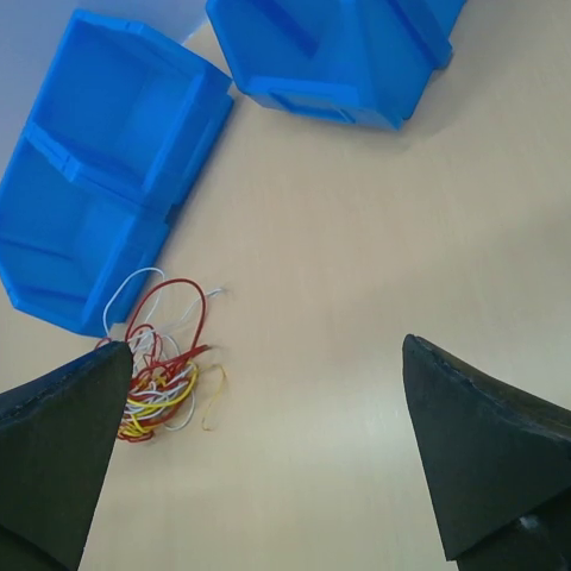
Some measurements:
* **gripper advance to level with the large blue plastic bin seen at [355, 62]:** 20.2 centimetres
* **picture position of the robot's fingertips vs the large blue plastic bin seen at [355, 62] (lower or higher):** lower
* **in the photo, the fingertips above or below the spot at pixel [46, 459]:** above
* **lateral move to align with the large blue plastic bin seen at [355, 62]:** 5.0 centimetres right
